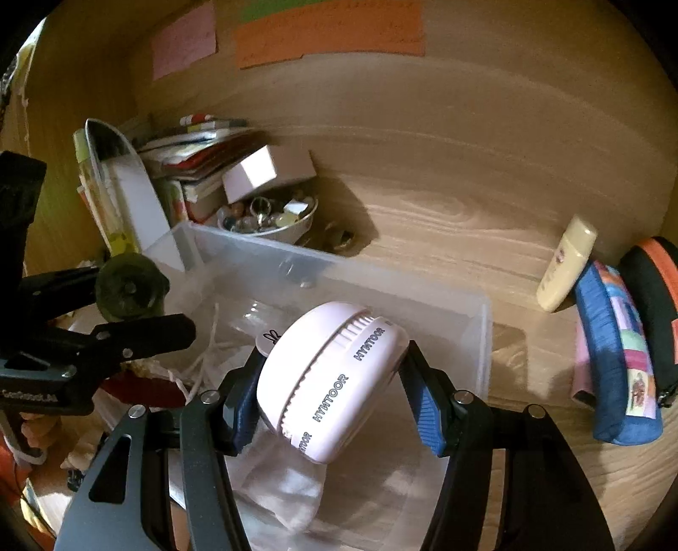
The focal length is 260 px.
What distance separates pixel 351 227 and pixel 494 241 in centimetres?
16.5

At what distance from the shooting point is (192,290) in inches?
9.19

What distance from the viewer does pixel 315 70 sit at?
197mm

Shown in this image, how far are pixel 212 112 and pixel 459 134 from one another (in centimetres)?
29.8

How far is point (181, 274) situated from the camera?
0.22m

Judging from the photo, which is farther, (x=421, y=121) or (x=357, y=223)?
(x=357, y=223)

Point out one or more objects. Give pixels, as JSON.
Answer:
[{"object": "black-orange case", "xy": [653, 288]}, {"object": "blue pouch", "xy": [619, 356]}, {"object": "cream tube", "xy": [568, 263]}]

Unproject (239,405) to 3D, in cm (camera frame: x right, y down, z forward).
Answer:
(-3.0, 3.9, 7.2)

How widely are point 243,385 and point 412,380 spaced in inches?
2.39

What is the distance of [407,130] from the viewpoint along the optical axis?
21.0cm

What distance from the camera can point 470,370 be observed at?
0.12 m

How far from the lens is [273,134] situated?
10.33 inches

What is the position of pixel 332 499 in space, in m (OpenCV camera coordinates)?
(-0.001, 0.130, 0.117)

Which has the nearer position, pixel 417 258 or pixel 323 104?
pixel 323 104

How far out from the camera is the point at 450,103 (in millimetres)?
175

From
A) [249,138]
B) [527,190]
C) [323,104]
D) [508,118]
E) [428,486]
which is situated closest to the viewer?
[428,486]

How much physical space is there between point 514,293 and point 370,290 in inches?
7.09

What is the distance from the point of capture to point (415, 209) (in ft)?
0.85
